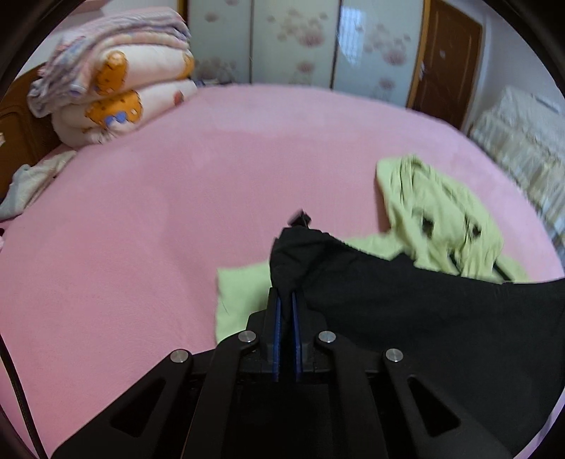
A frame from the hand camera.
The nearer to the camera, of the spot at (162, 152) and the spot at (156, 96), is the spot at (162, 152).
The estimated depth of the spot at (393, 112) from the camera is 821 millimeters.
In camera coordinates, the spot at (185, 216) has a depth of 269 millimeters.
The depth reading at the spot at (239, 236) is 250 millimeters.
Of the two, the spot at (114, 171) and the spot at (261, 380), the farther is the spot at (114, 171).
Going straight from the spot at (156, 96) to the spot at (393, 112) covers 1056 millimeters.
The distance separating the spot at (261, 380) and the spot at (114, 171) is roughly 499 millimeters.
